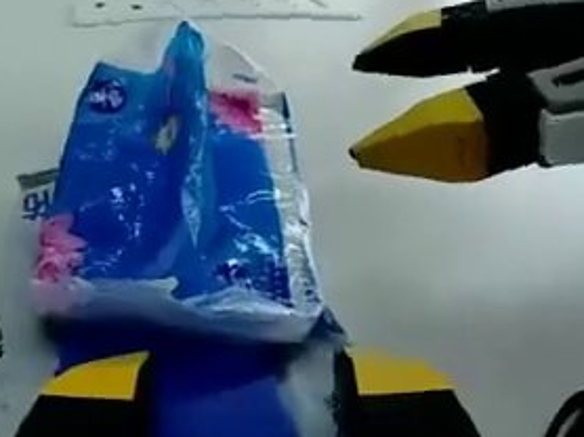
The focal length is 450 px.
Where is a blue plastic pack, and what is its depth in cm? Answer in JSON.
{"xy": [177, 227], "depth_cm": 13.9}
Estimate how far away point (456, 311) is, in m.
0.185
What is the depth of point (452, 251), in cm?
21.5
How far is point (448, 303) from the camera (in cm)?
18.8
